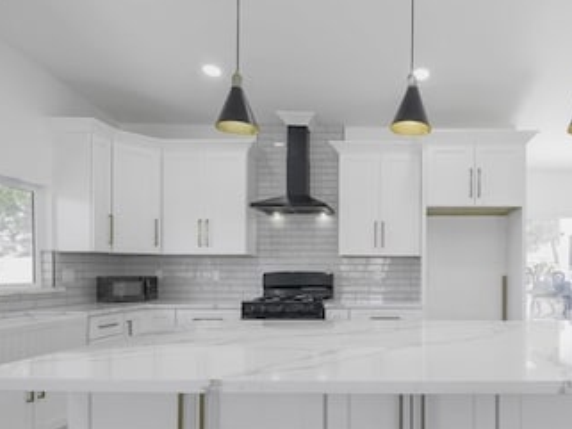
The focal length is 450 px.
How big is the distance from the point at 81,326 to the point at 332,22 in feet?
8.81

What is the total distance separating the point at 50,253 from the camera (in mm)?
4238

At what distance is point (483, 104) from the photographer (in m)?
3.88

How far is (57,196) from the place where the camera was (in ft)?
14.1

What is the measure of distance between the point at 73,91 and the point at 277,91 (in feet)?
5.72

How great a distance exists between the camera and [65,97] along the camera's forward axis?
446 cm

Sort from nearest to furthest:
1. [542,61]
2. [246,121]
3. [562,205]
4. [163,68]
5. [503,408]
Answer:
[503,408]
[246,121]
[542,61]
[163,68]
[562,205]

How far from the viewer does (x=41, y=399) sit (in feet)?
10.6

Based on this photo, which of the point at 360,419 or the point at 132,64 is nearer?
the point at 360,419

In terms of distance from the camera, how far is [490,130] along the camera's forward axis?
392 cm

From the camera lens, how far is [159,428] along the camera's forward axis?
5.36 ft

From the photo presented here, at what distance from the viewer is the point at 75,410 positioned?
171 cm

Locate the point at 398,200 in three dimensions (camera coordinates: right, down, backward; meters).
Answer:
(1.06, -0.13, -4.12)

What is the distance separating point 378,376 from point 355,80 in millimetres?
3010

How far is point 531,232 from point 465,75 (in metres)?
3.40

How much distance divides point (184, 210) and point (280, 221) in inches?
34.8

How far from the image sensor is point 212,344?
1.76 metres

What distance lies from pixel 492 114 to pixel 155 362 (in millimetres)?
3797

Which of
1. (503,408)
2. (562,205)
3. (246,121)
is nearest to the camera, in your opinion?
(503,408)

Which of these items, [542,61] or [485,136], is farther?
[485,136]

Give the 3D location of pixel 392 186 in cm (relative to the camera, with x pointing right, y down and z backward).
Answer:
(102, -26, -414)

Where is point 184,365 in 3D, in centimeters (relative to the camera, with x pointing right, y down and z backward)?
(-27, 44, -136)

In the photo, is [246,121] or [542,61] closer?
[246,121]
